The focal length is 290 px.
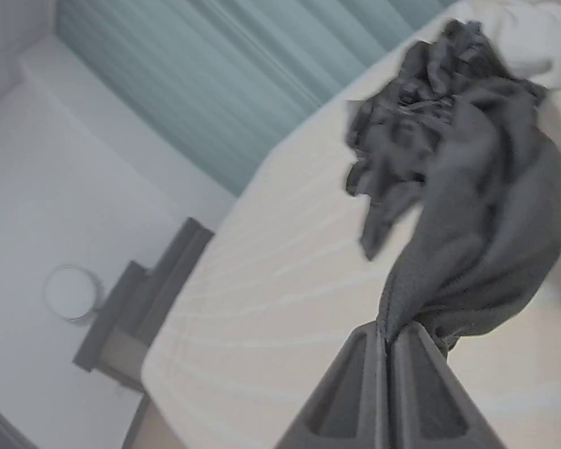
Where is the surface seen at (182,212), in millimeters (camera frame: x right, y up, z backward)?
(-965, 104, -2971)

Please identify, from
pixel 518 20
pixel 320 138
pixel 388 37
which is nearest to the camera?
pixel 518 20

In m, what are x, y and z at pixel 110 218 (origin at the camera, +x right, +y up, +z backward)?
(-1.686, 0.013, -2.874)

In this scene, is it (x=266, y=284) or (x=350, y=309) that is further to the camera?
(x=266, y=284)

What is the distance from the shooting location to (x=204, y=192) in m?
3.113

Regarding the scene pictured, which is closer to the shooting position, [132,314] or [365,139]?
[365,139]

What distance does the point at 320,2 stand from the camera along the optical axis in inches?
51.06

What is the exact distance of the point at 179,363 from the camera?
851mm

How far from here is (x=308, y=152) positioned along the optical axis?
3.426 ft

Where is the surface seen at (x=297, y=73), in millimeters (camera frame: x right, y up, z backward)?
(67, 944, -1731)

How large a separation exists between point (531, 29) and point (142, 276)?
2956 millimetres

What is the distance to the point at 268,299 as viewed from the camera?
1.923ft

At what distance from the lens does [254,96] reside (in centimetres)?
203.9

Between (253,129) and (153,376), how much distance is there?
183.4 cm

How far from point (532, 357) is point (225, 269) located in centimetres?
93.9

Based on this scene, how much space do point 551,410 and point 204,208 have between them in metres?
3.119

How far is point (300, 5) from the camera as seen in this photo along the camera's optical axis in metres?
1.361

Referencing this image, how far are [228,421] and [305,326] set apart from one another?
0.219 meters

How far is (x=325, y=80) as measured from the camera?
5.520ft

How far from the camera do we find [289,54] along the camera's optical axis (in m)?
1.642

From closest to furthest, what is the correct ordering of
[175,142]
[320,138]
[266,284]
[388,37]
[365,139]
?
[365,139] → [266,284] → [320,138] → [388,37] → [175,142]

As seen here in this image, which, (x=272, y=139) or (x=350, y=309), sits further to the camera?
(x=272, y=139)

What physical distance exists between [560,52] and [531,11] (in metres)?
0.072
